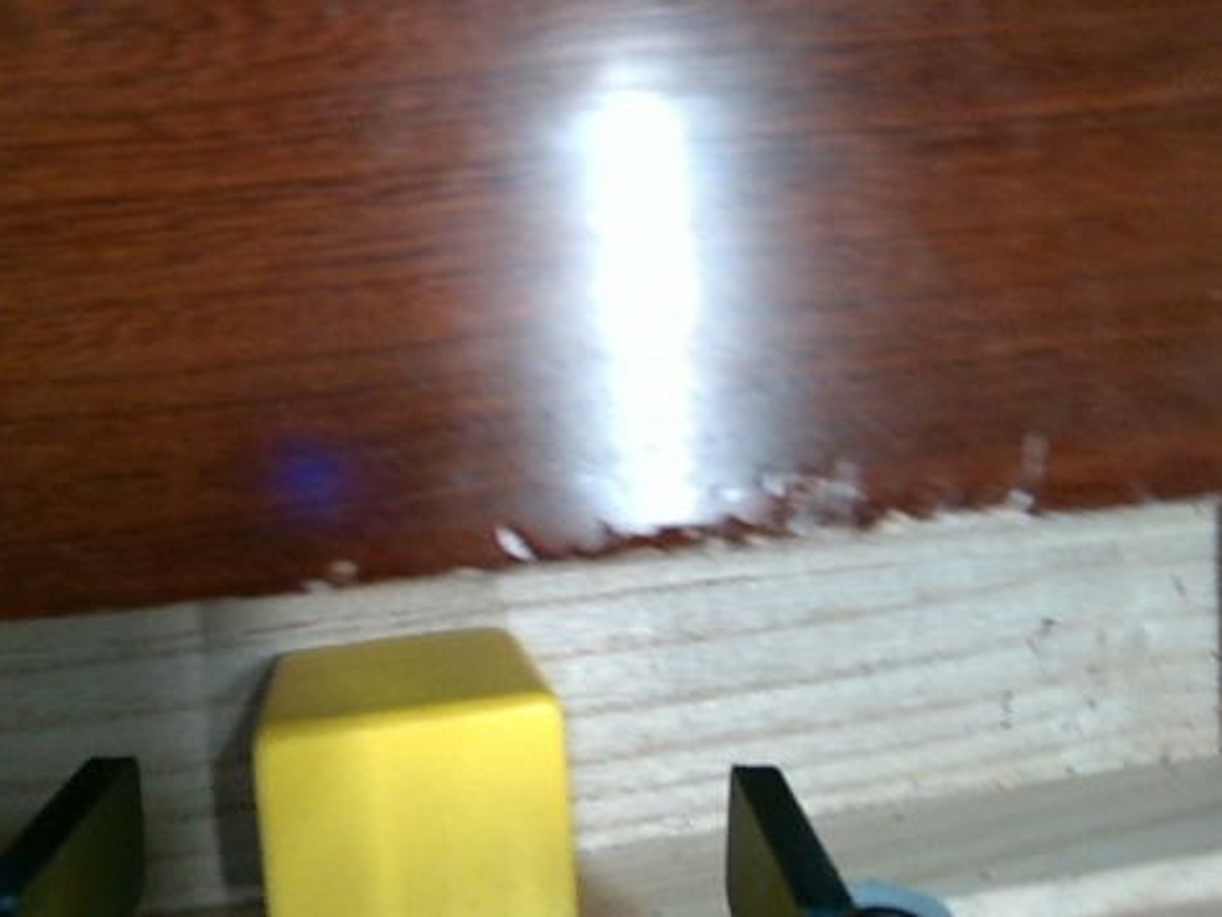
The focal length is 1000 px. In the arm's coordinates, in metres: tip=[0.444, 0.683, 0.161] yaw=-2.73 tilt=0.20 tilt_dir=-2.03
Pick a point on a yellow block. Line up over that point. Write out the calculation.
Yellow block: pixel (414, 820)
Spot straight below the gripper: (444, 788)
Gap right in the image ~ -0.005 m
Gap up in the image ~ -0.004 m
Image right, in the arm's axes = (cos(yaw), sin(yaw)) = (cos(-2.73), sin(-2.73)) = (-0.916, -0.400)
Image up, in the arm's axes = (-sin(yaw), cos(yaw)) = (0.400, -0.916)
Move = gap right * image right + gap up * image up = -0.005 * (-0.916, -0.400) + (-0.004) * (0.400, -0.916) = (0.003, 0.006) m
Goal = tip + move = (0.444, 0.683) + (0.003, 0.006) = (0.447, 0.689) m
Length of the move = sqrt(0.003**2 + 0.006**2) = 0.007 m
Lined up before moving (within 0.02 m)? 0.007 < 0.02, so yes
